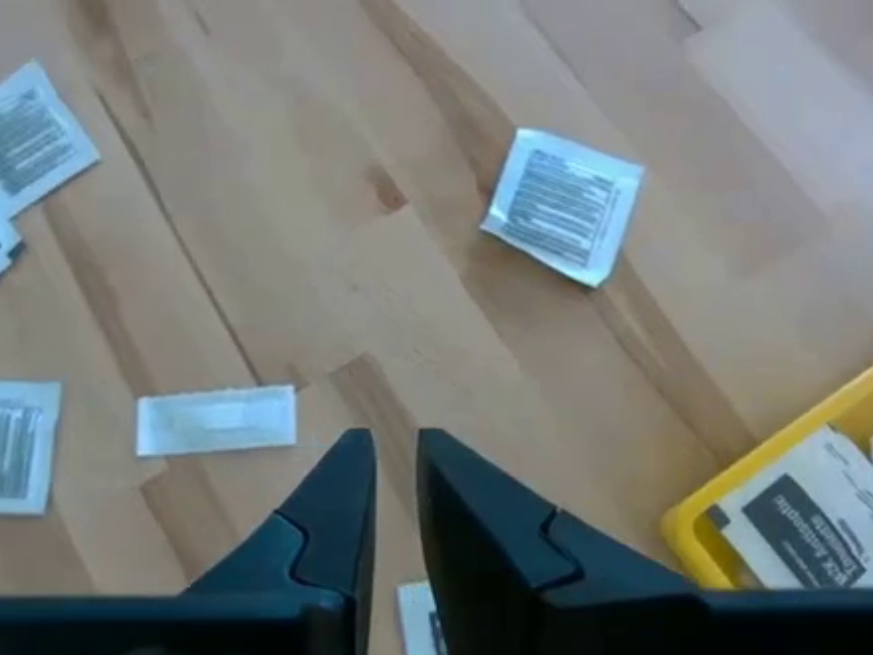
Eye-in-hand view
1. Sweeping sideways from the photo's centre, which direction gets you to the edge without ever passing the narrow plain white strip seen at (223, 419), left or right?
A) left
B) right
B
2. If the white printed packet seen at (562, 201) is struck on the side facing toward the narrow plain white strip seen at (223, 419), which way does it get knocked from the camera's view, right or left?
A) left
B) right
B
